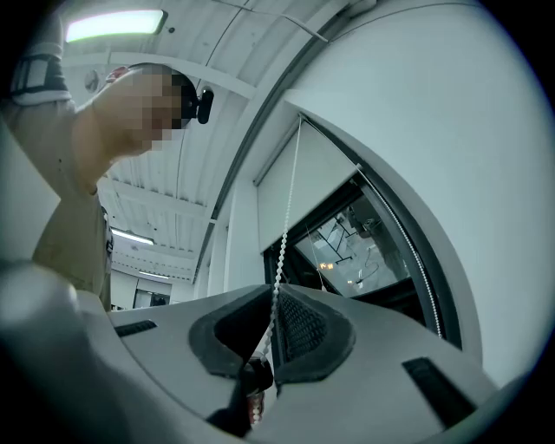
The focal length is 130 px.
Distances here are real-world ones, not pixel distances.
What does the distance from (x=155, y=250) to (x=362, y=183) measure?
4120 mm

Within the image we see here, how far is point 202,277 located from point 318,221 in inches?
127.64

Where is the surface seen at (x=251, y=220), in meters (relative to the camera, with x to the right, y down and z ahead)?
(-0.184, 0.004, 1.019)

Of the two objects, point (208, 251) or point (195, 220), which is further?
point (208, 251)

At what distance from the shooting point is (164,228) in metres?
2.255

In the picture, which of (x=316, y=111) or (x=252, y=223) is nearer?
(x=316, y=111)

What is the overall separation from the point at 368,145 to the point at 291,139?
94.2 cm

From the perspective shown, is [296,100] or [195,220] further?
[195,220]

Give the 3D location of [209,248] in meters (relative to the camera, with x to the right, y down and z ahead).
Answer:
(-1.365, 0.596, 2.569)

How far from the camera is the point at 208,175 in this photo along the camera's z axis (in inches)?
61.01

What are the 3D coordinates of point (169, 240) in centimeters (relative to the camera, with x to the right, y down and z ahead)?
(-247.1, 48.4, 260.3)

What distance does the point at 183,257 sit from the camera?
3.044 metres

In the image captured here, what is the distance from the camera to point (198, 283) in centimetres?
281.4

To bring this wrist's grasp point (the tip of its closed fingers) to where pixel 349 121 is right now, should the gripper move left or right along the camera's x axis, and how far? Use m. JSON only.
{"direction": "right", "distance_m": 0.179}

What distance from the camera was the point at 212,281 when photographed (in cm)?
139.0

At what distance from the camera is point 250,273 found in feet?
2.512

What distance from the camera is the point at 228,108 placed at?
3.261 ft

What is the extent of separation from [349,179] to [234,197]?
881mm

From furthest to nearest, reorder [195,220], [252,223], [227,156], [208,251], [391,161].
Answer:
[208,251] → [195,220] → [227,156] → [252,223] → [391,161]

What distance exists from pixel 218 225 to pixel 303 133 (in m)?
1.650

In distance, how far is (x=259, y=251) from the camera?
89.8cm

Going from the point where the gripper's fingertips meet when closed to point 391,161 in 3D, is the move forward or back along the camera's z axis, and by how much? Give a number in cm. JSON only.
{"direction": "forward", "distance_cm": 4.5}

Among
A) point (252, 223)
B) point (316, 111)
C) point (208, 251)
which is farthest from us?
point (208, 251)

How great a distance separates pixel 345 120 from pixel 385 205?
0.974 feet

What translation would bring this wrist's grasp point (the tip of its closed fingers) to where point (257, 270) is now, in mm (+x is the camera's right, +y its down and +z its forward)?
(-104, 266, 698)

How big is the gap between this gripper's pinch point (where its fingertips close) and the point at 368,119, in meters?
0.336

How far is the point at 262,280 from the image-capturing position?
78.2 cm
